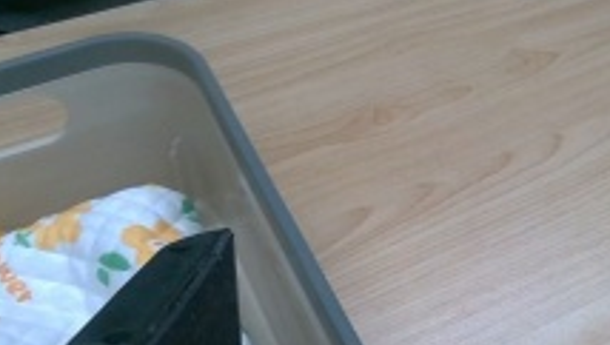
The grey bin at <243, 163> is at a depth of 21.0 cm.
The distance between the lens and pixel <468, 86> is 36.2 cm.
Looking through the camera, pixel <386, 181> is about 31.5 cm away.
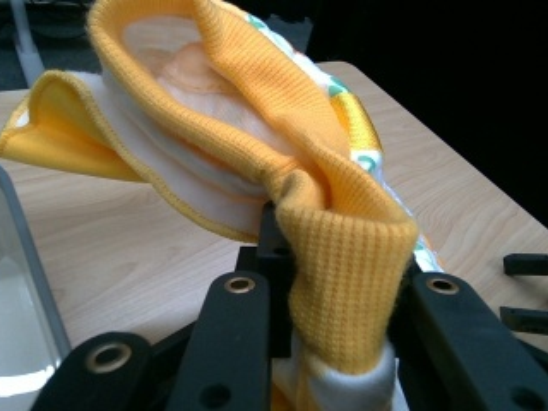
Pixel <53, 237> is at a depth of 28.0 cm.
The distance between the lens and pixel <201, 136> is 9.6 cm.
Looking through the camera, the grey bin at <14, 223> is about 18.9 cm away.
